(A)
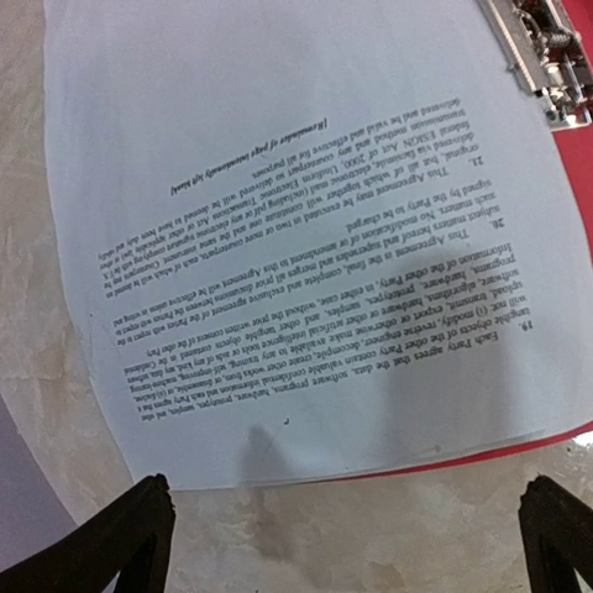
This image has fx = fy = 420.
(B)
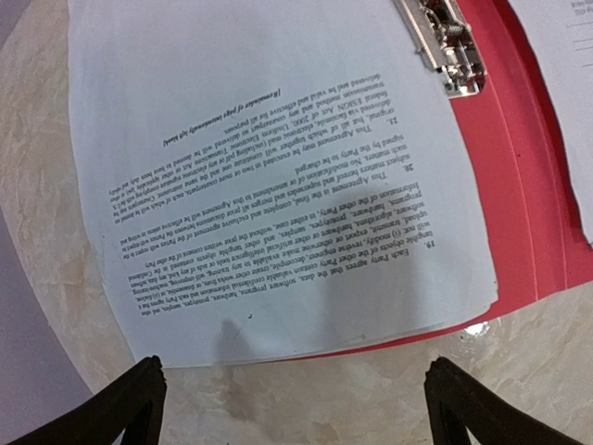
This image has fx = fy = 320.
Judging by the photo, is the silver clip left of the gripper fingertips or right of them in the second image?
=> right
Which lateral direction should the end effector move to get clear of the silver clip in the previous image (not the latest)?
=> left
